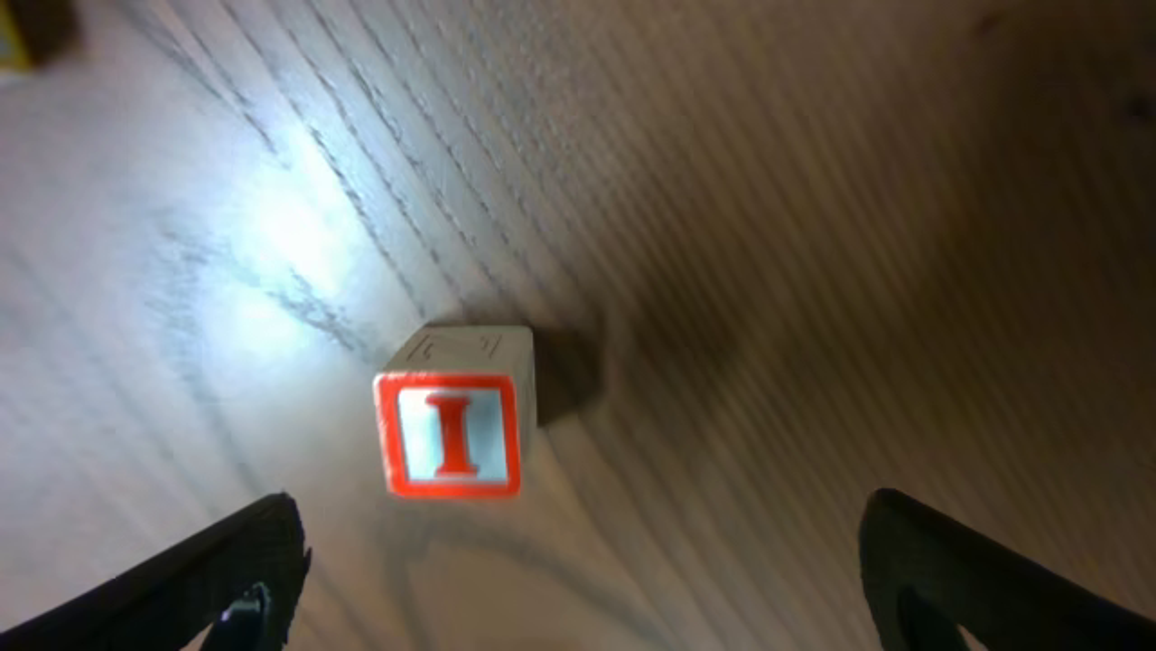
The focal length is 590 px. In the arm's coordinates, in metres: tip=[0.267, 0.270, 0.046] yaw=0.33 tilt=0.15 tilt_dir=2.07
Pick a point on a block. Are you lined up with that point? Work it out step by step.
Block: pixel (456, 398)
Spot straight below the gripper: (579, 394)
Offset right in the picture ≈ -0.025 m
Offset up in the picture ≈ 0.012 m
Picture right, in the arm's axes = (cos(yaw), sin(yaw)) = (cos(0.33), sin(0.33)) = (0.946, 0.324)
Picture up, in the arm's axes = (-sin(yaw), cos(yaw)) = (-0.324, 0.946)
Move = offset right × picture right + offset up × picture up = -0.025 × (0.946, 0.324) + 0.012 × (-0.324, 0.946) = (-0.028, 0.003) m
New position = tip + move = (0.267, 0.270) + (-0.028, 0.003) = (0.239, 0.273) m
Length of the move = √((-0.028)² + 0.003²) = 0.028 m
Lined up (within 0.02 m)? 0.028 ≥ 0.02, so no
